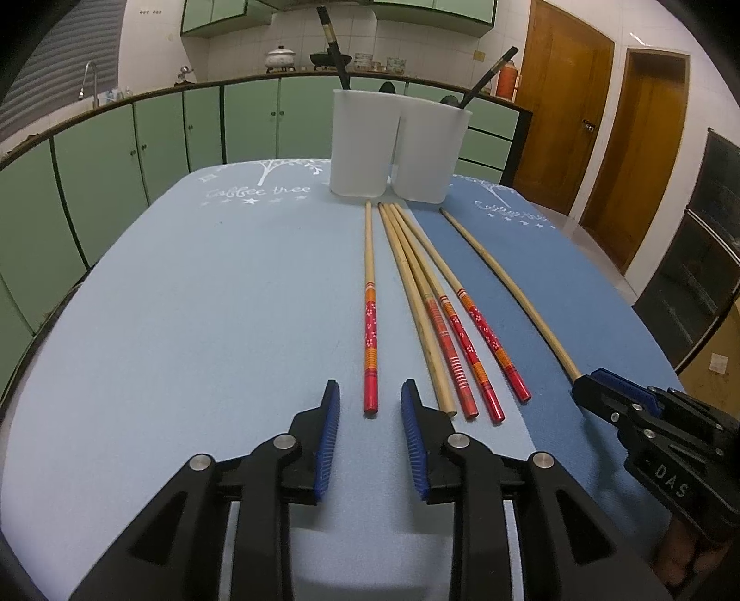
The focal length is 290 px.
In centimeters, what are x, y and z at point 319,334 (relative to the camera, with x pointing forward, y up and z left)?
(15.5, -1.1, 2.8)

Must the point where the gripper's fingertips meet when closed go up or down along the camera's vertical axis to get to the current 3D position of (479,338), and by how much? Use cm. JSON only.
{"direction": "up", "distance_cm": 2.0}

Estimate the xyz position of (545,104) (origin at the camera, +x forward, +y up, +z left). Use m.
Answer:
(1.538, 1.760, -1.464)

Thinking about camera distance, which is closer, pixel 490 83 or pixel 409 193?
pixel 409 193

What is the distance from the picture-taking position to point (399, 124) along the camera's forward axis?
0.813 ft

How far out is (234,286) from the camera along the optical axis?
0.175m

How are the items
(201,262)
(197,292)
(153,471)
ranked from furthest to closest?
(201,262) > (197,292) > (153,471)

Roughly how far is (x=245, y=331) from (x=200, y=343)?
28mm

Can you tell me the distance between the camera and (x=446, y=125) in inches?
9.64

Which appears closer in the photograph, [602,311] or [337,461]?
[337,461]

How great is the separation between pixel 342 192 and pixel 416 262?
148 mm

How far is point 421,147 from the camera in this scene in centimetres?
26.7

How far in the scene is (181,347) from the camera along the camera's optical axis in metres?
0.135

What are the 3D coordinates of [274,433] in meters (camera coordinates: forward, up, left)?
(0.111, -0.052, 0.042)

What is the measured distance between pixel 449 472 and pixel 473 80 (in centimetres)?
251.8

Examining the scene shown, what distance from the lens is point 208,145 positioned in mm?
1495

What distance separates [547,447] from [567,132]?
9.169 feet

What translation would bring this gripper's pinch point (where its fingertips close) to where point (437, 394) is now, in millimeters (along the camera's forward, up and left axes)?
(3, -4, -33)

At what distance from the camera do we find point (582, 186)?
75.98 inches

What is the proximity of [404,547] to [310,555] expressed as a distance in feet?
0.119

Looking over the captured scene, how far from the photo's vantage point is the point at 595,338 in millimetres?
182

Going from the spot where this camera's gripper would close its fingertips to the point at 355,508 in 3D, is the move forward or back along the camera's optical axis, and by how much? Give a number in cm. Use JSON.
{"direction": "back", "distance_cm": 3.8}

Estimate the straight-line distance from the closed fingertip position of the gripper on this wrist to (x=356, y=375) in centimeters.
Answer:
1.2

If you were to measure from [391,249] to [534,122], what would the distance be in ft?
8.341

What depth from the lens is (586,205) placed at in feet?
6.379

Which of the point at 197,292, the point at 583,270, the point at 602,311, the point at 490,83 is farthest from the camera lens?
the point at 490,83

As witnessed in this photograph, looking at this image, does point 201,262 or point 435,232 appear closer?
point 201,262
